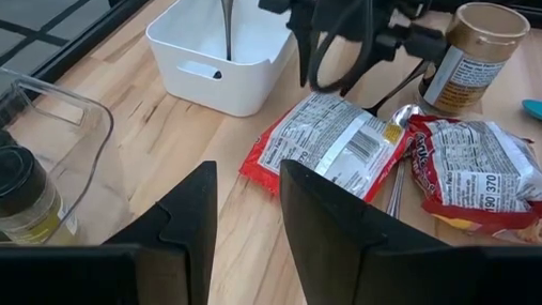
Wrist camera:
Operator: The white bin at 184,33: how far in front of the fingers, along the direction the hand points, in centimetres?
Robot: Roughly 35cm ahead of the tips.
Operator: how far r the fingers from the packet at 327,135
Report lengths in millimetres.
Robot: It measures 212mm.
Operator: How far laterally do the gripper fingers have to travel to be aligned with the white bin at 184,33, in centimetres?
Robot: Just about 6cm left.
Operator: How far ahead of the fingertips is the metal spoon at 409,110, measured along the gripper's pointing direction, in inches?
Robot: Estimated 9in.
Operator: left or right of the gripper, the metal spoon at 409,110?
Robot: Right, I think.
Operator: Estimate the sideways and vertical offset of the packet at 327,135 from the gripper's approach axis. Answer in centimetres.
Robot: Go 8cm right and 6cm down.
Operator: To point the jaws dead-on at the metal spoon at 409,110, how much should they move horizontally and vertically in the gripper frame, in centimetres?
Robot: Move the gripper 18cm right and 6cm down.
